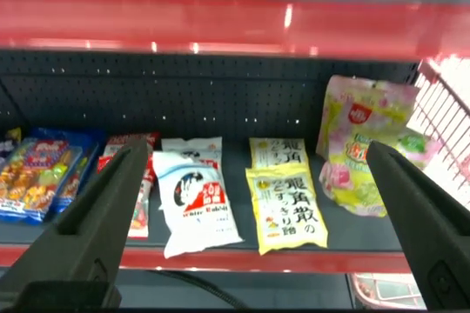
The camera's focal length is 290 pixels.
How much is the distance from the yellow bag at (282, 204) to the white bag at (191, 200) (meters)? About 0.162 meters apart.
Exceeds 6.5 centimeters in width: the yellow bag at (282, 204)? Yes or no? Yes
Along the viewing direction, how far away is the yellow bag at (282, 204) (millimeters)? 518 millimeters.
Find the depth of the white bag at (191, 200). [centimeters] It's roughly 50.0 centimeters from the lens.
